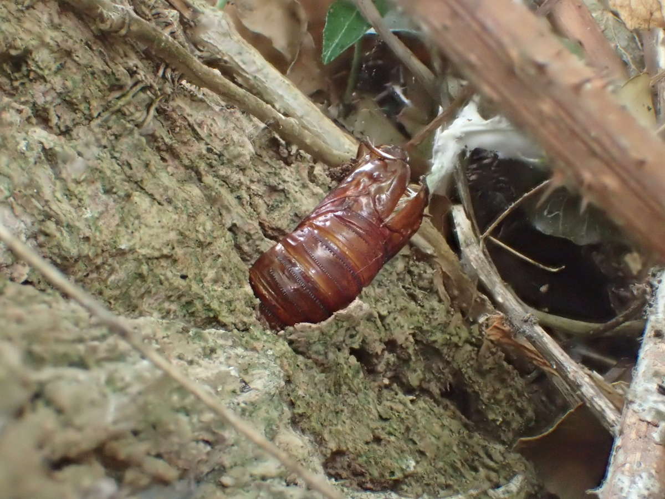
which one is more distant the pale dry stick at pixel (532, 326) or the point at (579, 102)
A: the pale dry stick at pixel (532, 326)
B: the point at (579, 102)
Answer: A
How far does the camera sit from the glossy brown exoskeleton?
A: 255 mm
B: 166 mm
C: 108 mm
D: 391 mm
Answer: C
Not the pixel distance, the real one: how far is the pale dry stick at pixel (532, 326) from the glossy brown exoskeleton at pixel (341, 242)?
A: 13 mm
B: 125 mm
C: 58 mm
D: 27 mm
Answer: D
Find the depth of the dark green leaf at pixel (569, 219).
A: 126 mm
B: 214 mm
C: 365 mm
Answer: A
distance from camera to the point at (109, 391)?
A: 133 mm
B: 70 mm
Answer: B
